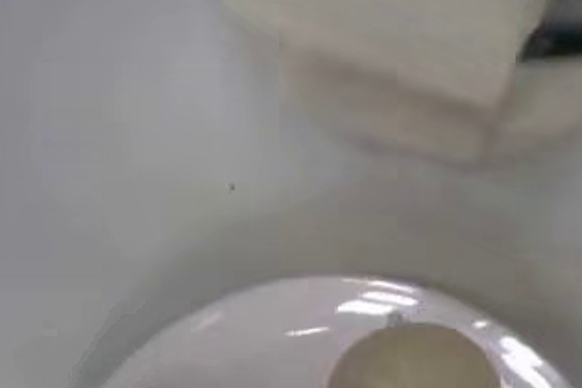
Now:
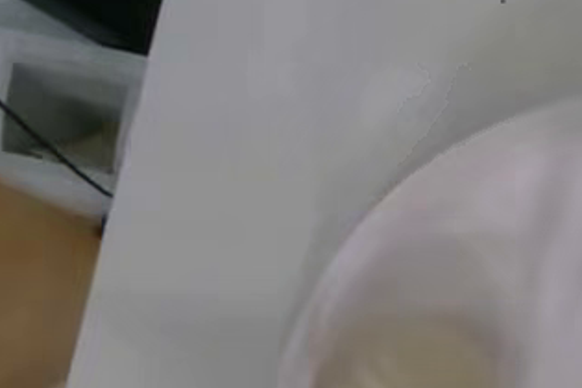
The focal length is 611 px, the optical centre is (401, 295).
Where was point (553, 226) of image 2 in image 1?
[264, 380]
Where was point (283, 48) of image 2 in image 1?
[44, 230]
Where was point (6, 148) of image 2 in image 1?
out of view
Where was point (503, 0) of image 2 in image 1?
[231, 188]
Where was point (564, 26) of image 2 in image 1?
[281, 209]
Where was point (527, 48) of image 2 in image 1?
[251, 228]
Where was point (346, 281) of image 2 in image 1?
out of view
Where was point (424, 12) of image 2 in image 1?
[165, 198]
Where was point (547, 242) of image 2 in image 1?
out of view
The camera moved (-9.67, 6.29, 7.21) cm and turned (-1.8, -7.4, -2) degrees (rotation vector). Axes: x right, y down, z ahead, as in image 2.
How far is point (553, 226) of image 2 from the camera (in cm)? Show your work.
Same point in image 1: (264, 380)
Lens distortion: small
Without the rotation = (264, 380) rotated by (1.8, 7.4, 2) degrees = (343, 356)
Parallax in x = 343 - 553 = -210 px
Pixels from centre = 343 - 401 = -58 px
Depth = (focal length × move right - pixels from centre × move ahead) / parallax = (611 × (-9.67) - (-58) × 7.21) / (-210) = (-5908.37 - (-418.18)) / (-210) = -5490.19 / (-210) = 26.1 cm
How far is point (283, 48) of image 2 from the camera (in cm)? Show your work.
Same point in image 1: (44, 230)
Lens distortion: small
Without the rotation = (44, 230) rotated by (1.8, 7.4, 2) degrees = (144, 205)
Parallax in y = 205 - 48 = 157 px
Pixels from centre = 205 - 295 = -90 px
Depth = (focal length × move down - pixels from centre × move ahead) / parallax = (611 × 6.29 - (-90) × 7.21) / 157 = (3843.19 - (-648.9)) / 157 = 4492.09 / 157 = 28.6 cm
